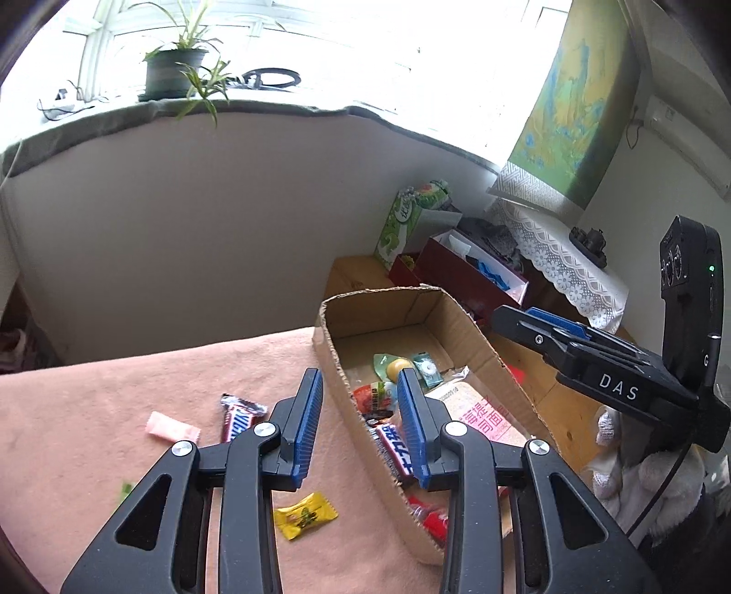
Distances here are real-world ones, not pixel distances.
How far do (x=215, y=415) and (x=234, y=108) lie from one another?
0.533 meters

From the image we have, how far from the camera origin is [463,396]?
0.740 ft

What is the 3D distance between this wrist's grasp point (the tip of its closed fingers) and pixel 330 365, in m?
0.114

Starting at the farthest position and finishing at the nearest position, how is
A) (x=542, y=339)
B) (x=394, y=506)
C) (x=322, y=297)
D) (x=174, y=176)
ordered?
(x=322, y=297) > (x=174, y=176) > (x=394, y=506) > (x=542, y=339)

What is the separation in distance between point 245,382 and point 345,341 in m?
0.118

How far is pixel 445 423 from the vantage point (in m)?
0.079

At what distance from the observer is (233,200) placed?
55.9 cm

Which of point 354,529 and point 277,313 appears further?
point 277,313

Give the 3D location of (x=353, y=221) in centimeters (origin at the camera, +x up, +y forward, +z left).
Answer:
(24.0, 79.2, 1.8)

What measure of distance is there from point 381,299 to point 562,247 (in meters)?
0.916

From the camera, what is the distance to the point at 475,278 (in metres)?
0.683

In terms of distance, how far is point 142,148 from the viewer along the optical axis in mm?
356

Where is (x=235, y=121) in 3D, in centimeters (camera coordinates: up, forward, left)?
(36.2, 43.2, 24.7)

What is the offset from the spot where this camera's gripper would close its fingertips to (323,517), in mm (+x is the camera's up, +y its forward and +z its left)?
(-133, 43, 28)

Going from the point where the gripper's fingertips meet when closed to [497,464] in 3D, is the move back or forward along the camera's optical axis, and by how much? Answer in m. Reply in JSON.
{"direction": "back", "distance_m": 0.069}

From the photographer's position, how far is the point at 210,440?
19.2 cm

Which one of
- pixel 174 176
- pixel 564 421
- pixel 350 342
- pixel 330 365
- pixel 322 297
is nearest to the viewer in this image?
pixel 330 365

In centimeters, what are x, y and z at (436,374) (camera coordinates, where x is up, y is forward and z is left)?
(-7.8, 30.0, -8.5)

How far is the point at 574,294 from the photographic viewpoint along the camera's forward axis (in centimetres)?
80.8

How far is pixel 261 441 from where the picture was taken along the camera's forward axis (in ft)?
0.236

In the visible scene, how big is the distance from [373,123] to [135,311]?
2.622 feet

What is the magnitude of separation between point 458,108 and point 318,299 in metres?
1.562

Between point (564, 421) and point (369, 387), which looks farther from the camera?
point (564, 421)

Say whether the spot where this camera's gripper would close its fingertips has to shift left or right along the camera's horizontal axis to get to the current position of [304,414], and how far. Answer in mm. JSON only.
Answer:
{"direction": "left", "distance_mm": 18}

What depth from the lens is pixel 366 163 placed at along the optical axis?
0.665 metres

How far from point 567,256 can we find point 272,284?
3.356 feet

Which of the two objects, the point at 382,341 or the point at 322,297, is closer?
the point at 382,341
